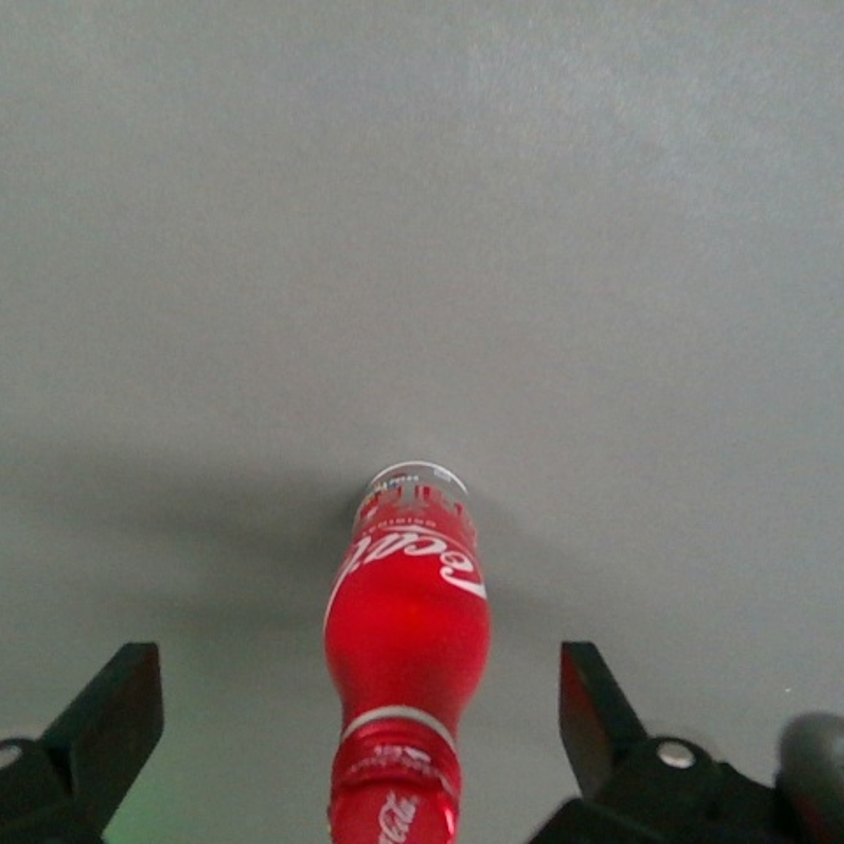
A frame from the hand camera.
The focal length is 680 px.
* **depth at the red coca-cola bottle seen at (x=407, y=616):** 17.0 centimeters.
